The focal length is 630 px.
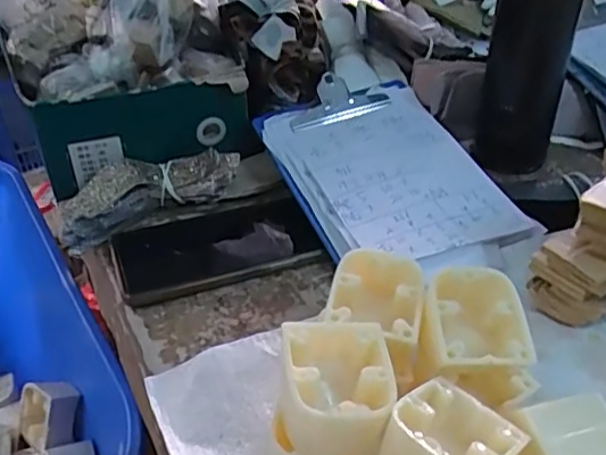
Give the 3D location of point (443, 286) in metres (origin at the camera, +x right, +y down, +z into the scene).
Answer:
(0.076, 0.032, 0.342)

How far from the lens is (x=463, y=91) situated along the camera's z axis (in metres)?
0.570

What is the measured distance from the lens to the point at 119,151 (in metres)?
0.514

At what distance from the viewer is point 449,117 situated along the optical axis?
58.3 centimetres

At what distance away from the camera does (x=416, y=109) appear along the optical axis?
559 millimetres

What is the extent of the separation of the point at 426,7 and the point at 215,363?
19.26 inches

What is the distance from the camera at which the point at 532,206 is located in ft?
1.679

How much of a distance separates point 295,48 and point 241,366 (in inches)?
11.49

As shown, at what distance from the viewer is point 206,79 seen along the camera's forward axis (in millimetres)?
513

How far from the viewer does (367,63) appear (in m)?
0.610

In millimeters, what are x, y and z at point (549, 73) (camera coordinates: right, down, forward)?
(204, -128, 525)

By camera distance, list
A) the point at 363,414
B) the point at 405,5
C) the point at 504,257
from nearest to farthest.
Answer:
the point at 363,414 → the point at 504,257 → the point at 405,5

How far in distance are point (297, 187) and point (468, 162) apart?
0.140m

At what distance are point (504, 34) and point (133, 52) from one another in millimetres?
305

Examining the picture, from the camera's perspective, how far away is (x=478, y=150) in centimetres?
58.6

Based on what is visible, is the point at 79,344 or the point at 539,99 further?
the point at 79,344

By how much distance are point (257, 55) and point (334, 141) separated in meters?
0.109

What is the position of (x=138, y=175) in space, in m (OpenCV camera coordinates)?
(-0.130, -0.041, 0.501)

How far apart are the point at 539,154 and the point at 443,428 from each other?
0.347 meters

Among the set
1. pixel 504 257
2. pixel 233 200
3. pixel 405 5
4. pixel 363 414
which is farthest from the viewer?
pixel 405 5

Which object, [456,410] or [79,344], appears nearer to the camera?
[456,410]

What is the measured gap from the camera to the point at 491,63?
0.548 meters

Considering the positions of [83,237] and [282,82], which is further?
[282,82]
